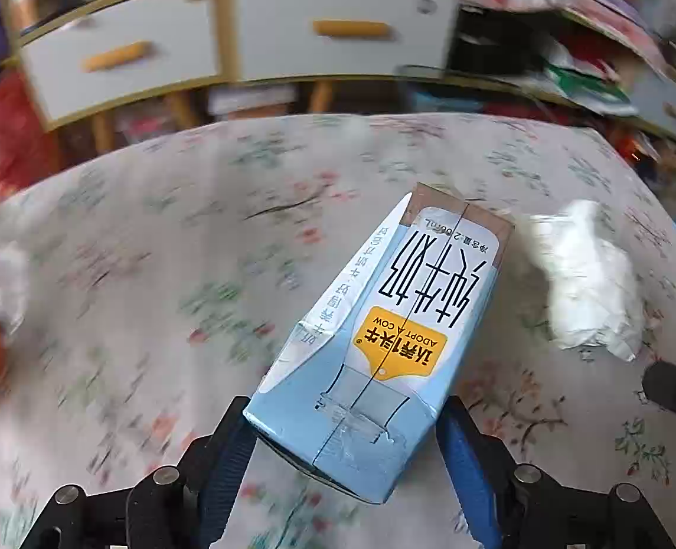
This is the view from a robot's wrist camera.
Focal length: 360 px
The depth of the surface at (455, 428) is 8.7cm.
The image puts the milk carton at (389, 338) at a depth of 9.8cm.
From where the picture was taken, the surface at (327, 499) is about 10.6cm away.
From the milk carton at (389, 338) to the surface at (532, 186) it is 18.1cm.
The depth of the surface at (553, 226) is 14.4cm.
In terms of distance to the camera, between the surface at (521, 502) and the surface at (532, 186) the larger belongs to the surface at (532, 186).
